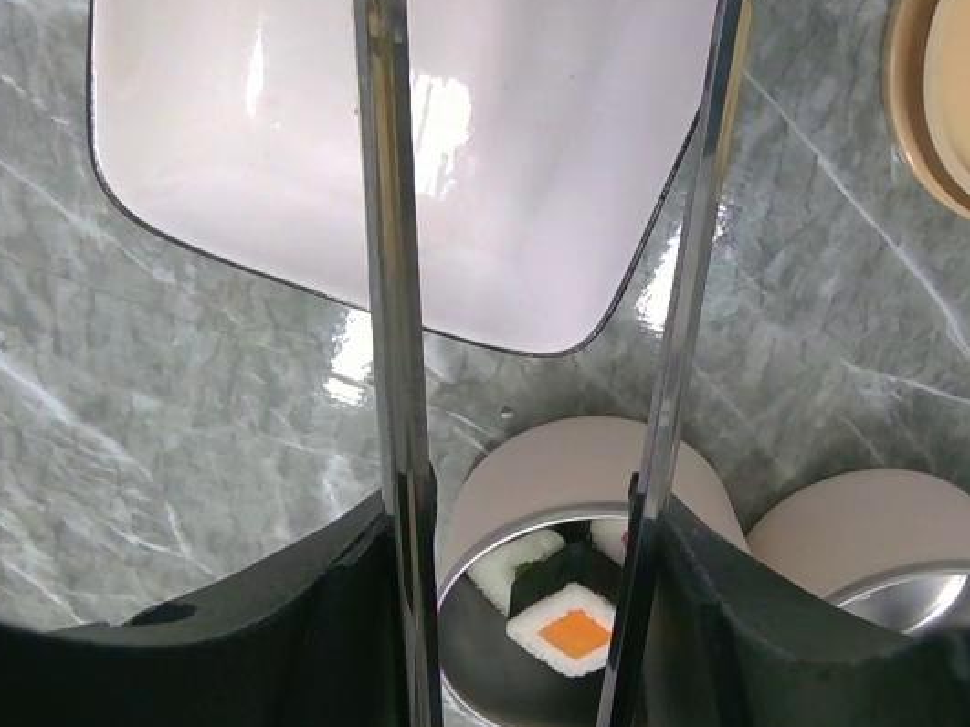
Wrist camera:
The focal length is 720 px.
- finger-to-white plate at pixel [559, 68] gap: 12.4 cm
